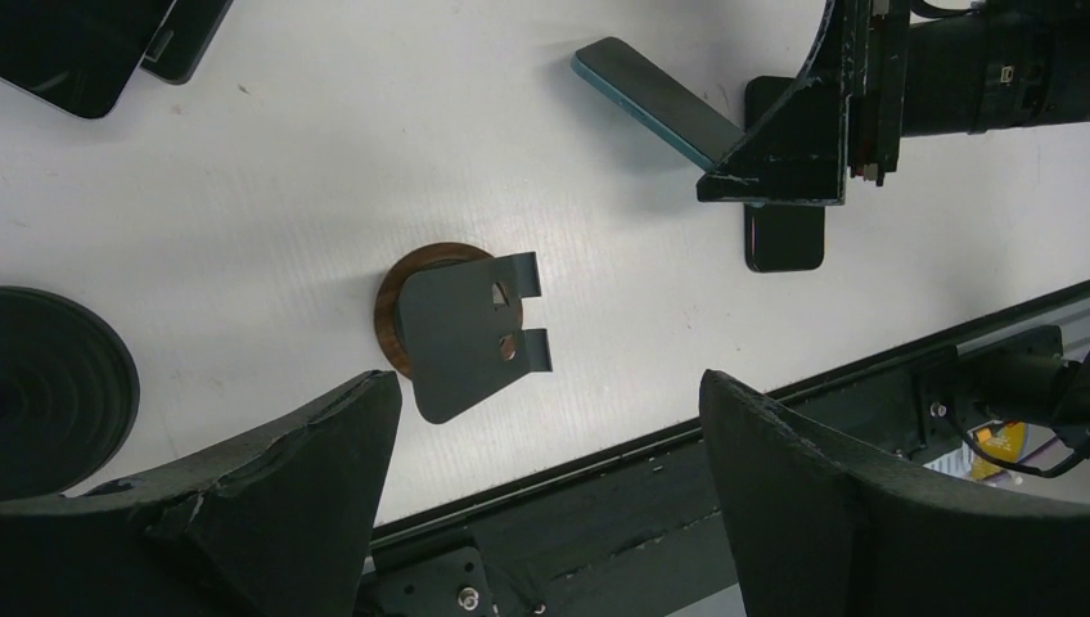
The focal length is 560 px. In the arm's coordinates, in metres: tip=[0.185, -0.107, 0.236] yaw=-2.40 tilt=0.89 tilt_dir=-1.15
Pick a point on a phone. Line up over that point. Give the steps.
Phone: pixel (784, 228)
Going straight down, the gripper lands at: (460, 342)
Gap right in the picture ≈ 0.274 m
Gap up in the picture ≈ 0.071 m
Picture right, in the arm's axes = (cos(yaw), sin(yaw)) = (cos(-2.40), sin(-2.40)) = (-0.737, -0.675)
Picture up, in the arm's axes = (-sin(yaw), cos(yaw)) = (0.675, -0.737)
Move = gap right · picture right + gap up · picture up = 0.274 · (-0.737, -0.675) + 0.071 · (0.675, -0.737) = (-0.154, -0.237) m
New position = tip + move = (0.185, -0.107) + (-0.154, -0.237) = (0.031, -0.344) m
Length of the move = √((-0.154)² + (-0.237)²) = 0.283 m
Lined up to begin with (within 0.02 m)? 0.283 ≥ 0.02, so no
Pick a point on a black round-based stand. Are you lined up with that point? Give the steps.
Black round-based stand: pixel (70, 384)
Going straight down, the gripper lands at: (460, 342)
Gap right in the picture ≈ -0.184 m
Gap up in the picture ≈ -0.024 m
Picture right, in the arm's axes = (cos(yaw), sin(yaw)) = (cos(-2.40), sin(-2.40)) = (-0.737, -0.675)
Picture up, in the arm's axes = (-sin(yaw), cos(yaw)) = (0.675, -0.737)
Move = gap right · picture right + gap up · picture up = -0.184 · (-0.737, -0.675) + (-0.024) · (0.675, -0.737) = (0.119, 0.142) m
New position = tip + move = (0.185, -0.107) + (0.119, 0.142) = (0.304, 0.035) m
Length of the move = √(0.119² + 0.142²) = 0.185 m
Lined up (within 0.02 m)? 0.185 ≥ 0.02, so no
